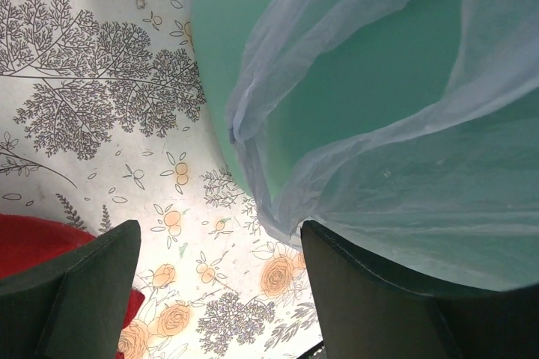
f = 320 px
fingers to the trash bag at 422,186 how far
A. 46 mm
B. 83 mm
B
